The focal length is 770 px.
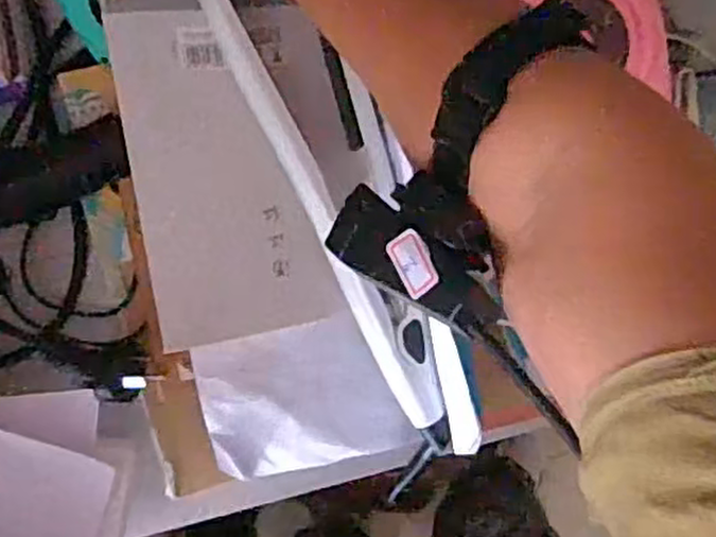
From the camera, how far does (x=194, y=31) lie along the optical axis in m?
0.44

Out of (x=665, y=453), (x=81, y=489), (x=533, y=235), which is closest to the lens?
(x=665, y=453)

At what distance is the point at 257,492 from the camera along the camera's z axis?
18.58 inches

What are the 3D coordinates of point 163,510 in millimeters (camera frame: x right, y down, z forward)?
(-111, 140, 463)

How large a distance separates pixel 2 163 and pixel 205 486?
21.8cm

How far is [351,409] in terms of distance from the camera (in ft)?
1.52

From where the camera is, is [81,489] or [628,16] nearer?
[81,489]

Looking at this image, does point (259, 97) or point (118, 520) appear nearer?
point (118, 520)

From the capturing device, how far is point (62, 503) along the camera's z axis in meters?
0.37

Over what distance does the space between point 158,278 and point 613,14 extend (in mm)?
298

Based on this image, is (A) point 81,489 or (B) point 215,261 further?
(B) point 215,261

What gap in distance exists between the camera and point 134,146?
1.419ft

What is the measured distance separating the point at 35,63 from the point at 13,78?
0.69 inches

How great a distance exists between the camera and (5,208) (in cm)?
45.3

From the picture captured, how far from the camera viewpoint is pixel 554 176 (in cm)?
24.6

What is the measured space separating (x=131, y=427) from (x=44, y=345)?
2.68 inches

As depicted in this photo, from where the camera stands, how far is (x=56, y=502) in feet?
1.21

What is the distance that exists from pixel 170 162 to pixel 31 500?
184 millimetres

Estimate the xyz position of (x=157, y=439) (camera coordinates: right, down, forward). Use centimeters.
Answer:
(-11.6, 10.0, 46.7)

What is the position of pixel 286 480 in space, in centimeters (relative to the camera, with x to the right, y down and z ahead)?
(-4.1, 12.6, 47.1)

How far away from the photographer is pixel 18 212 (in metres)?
0.46

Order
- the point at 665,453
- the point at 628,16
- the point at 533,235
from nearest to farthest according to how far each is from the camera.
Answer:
1. the point at 665,453
2. the point at 533,235
3. the point at 628,16

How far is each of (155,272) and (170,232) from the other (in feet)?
0.08
